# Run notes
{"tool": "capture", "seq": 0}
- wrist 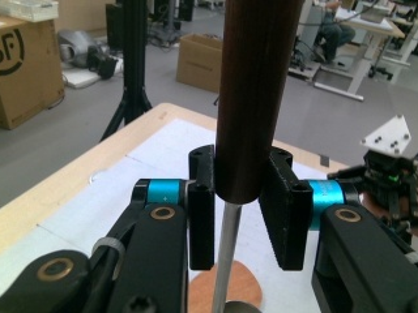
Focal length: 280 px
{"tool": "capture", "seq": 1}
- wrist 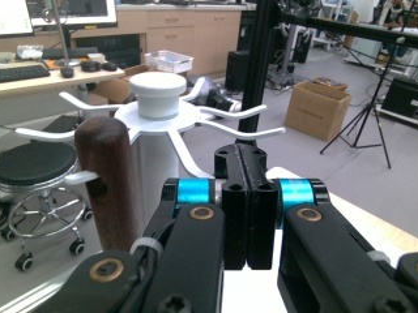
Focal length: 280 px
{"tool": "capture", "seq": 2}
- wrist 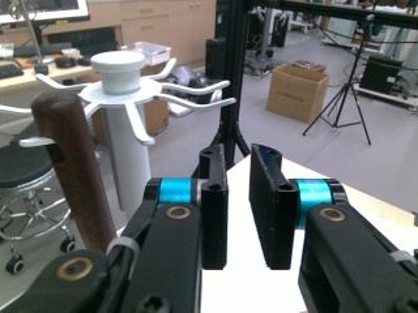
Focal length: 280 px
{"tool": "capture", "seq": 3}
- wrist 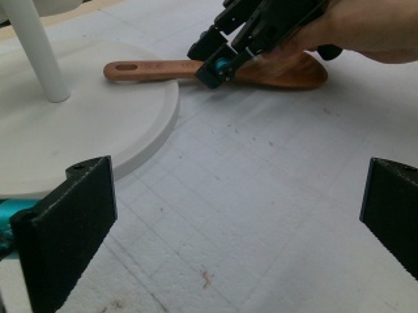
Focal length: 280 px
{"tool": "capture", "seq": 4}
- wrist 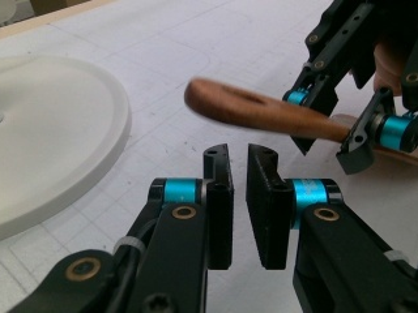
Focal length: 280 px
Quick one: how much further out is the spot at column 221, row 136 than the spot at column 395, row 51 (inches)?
~2.2 inches.
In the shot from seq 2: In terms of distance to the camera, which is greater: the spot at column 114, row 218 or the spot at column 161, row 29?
The spot at column 161, row 29.
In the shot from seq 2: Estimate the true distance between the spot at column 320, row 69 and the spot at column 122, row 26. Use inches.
~85.2 inches.
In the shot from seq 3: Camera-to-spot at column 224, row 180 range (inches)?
~8.1 inches.
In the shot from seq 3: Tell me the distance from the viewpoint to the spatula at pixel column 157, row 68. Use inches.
~10.4 inches.
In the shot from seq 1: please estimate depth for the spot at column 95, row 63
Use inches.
~57.4 inches.
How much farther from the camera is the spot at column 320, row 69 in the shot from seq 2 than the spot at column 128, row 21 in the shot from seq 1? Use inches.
31.5 inches.
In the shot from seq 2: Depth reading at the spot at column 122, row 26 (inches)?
~99.4 inches.
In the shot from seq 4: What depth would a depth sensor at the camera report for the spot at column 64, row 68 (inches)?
~10.7 inches.
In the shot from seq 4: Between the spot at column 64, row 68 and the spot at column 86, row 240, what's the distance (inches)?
~7.3 inches.
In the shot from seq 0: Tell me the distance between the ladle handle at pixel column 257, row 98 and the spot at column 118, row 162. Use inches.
~19.4 inches.
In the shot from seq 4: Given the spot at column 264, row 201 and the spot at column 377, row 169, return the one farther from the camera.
The spot at column 377, row 169.
